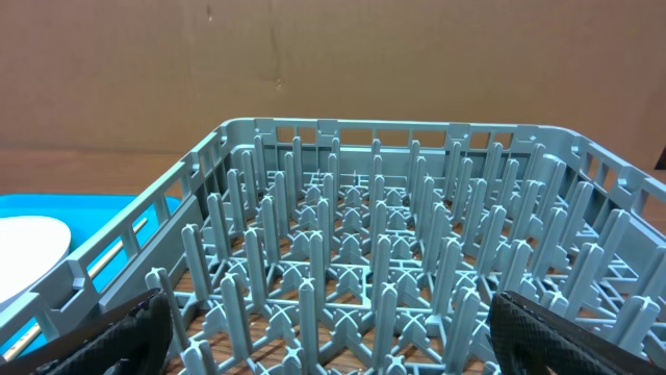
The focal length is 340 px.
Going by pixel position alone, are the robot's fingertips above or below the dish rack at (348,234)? Below
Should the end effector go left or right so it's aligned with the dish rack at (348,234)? Right
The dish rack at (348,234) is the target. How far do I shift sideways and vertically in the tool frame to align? Right 0.7 in, then down 5.4 in
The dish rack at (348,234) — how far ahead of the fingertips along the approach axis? Roughly 9.9 in
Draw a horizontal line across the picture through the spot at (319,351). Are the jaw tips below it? No
